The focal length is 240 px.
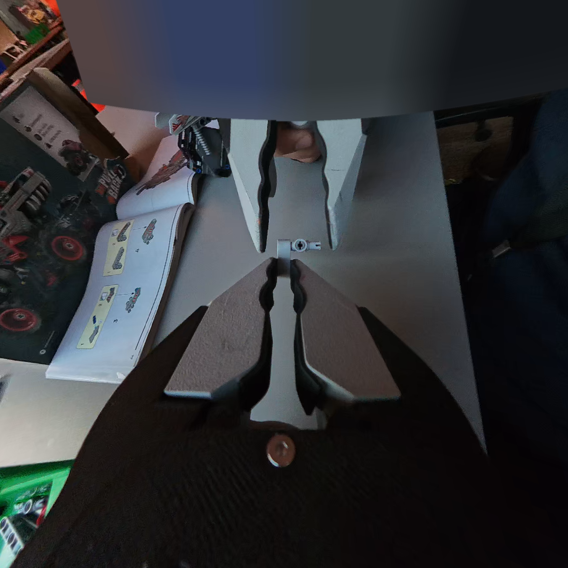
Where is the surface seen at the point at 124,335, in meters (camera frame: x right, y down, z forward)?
(-0.150, 0.048, 0.224)

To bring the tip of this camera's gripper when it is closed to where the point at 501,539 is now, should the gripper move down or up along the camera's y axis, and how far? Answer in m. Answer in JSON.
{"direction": "down", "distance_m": 0.059}

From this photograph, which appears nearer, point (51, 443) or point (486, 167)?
point (51, 443)

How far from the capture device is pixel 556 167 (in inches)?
6.35

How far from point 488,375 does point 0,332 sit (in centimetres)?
43.7

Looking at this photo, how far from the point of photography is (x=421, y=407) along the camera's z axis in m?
0.062

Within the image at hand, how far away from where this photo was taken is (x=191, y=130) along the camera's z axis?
25.3cm

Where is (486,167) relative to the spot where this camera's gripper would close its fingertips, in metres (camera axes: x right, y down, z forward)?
(0.843, -0.468, 0.839)

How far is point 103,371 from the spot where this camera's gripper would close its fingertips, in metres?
0.196

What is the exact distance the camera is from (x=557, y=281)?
161 millimetres

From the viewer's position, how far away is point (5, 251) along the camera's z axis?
8.62 inches

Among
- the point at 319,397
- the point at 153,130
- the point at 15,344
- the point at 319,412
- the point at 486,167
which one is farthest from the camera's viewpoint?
the point at 486,167

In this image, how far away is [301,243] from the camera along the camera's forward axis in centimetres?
14.2

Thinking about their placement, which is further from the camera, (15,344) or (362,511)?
(15,344)

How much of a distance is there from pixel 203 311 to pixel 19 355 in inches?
10.19

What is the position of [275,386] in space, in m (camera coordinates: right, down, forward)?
(-0.005, 0.069, 0.160)

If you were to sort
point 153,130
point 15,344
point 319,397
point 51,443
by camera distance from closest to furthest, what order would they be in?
point 319,397
point 51,443
point 15,344
point 153,130

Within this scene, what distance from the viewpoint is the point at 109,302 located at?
254 mm

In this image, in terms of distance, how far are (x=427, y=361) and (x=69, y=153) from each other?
0.406m

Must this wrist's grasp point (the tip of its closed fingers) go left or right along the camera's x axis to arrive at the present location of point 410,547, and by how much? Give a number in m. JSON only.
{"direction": "right", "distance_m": 0.021}

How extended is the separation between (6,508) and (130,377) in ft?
0.805

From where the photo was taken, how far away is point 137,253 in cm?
26.4

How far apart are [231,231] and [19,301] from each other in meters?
0.209

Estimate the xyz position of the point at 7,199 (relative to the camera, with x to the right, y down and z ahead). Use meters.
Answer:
(-0.259, -0.079, 0.223)

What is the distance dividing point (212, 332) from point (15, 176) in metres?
0.301

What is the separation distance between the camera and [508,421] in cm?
20.7

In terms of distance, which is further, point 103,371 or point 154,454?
point 103,371
